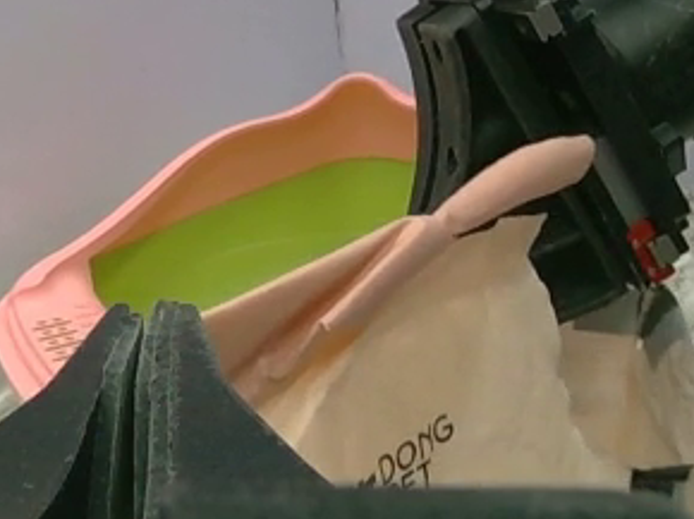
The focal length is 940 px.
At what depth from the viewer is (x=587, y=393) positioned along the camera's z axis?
0.948 ft

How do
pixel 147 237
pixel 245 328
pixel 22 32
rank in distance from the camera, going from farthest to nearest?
1. pixel 147 237
2. pixel 22 32
3. pixel 245 328

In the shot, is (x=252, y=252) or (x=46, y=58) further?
(x=252, y=252)

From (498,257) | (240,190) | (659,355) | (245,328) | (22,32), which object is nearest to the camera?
(245,328)

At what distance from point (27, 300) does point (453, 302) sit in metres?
0.403

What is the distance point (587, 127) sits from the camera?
277mm

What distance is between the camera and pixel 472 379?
24.0cm

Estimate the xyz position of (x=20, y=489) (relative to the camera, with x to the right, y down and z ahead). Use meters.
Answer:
(-0.026, 0.019, 0.074)

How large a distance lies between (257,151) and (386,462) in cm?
49.6

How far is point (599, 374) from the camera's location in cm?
29.1

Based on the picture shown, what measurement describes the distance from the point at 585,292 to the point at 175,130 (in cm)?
54.6

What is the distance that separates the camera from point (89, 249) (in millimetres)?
613

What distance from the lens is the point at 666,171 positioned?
278mm

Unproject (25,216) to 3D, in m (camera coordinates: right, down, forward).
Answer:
(-0.233, -0.031, 0.653)

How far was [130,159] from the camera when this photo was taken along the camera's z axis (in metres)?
0.741

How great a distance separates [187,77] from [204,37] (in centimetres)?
4.0

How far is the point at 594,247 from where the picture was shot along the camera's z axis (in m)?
0.288

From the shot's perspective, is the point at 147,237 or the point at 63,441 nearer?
the point at 63,441

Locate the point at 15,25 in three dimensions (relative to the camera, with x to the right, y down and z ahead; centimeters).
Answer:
(-22.7, -16.1, 61.2)

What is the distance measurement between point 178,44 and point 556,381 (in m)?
0.579

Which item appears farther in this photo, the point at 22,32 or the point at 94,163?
the point at 94,163

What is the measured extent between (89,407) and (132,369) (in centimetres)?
1.5

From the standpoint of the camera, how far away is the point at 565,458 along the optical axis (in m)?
0.258
